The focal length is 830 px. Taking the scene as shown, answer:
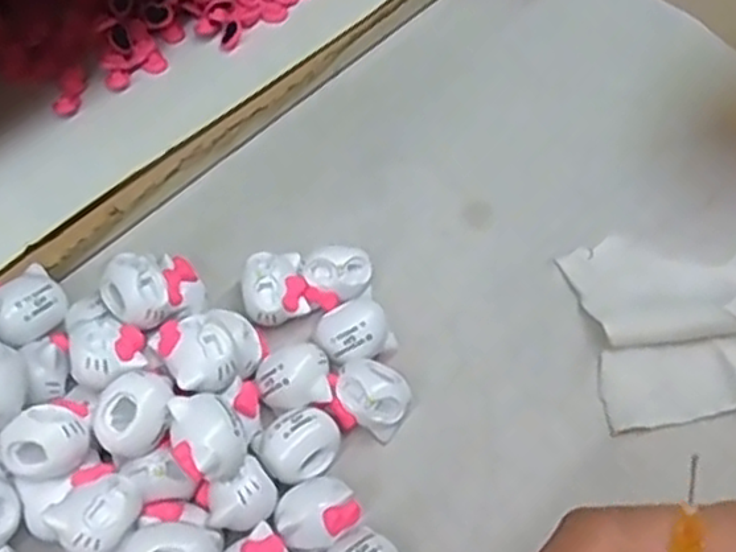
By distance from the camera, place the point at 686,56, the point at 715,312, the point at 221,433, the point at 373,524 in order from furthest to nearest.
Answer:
the point at 686,56 > the point at 715,312 > the point at 373,524 > the point at 221,433

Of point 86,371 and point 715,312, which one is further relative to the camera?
point 715,312

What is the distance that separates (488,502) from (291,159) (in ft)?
0.498

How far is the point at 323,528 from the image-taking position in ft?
0.815

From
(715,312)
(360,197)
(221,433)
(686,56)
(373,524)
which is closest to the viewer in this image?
(221,433)

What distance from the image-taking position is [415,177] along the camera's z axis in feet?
1.068

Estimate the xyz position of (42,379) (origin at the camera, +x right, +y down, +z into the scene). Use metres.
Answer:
(-0.100, 0.032, 0.256)

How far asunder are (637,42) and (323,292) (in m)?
0.184

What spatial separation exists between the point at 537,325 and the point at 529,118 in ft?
0.308

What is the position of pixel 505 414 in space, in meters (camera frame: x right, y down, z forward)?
(0.046, 0.047, 0.282)

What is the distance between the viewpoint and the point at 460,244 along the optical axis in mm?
314

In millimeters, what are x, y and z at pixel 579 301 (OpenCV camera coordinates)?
(76, 9, 300)

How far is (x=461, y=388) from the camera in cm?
28.7

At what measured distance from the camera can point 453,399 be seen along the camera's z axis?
285 mm

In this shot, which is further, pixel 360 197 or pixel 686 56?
pixel 686 56

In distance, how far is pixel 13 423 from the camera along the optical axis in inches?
9.27

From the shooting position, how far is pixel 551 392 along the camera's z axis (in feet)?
0.936

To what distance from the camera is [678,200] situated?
0.324 metres

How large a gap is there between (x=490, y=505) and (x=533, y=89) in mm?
176

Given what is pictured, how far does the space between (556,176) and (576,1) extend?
98mm

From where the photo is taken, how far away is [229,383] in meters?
0.258

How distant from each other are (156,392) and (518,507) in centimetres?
12.1

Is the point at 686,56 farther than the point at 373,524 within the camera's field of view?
Yes
